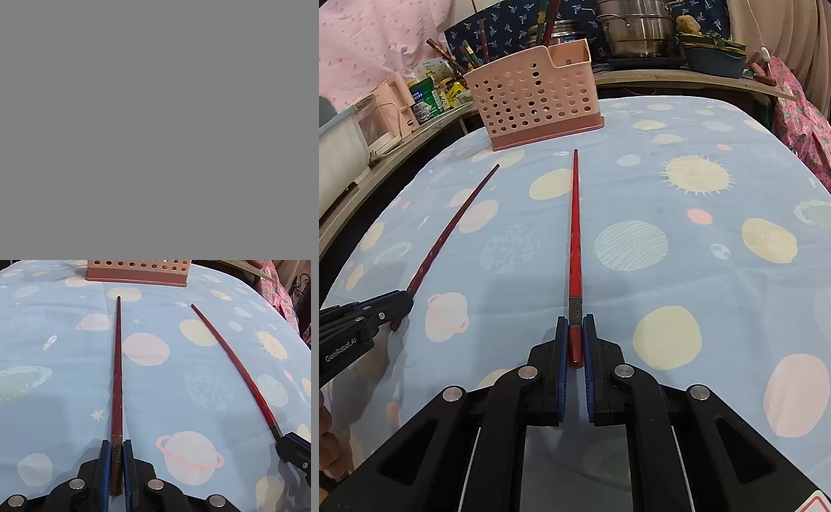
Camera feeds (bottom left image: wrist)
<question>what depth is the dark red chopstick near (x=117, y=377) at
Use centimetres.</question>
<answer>16.3 cm</answer>
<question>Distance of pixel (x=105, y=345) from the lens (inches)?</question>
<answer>7.4 in</answer>
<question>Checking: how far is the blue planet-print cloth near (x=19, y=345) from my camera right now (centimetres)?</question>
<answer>16.3 cm</answer>
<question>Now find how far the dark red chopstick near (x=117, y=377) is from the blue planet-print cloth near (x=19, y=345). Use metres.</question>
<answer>0.109 m</answer>
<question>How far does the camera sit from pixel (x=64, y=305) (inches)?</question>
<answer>8.7 in</answer>
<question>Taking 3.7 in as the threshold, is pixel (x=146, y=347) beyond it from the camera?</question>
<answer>Yes</answer>
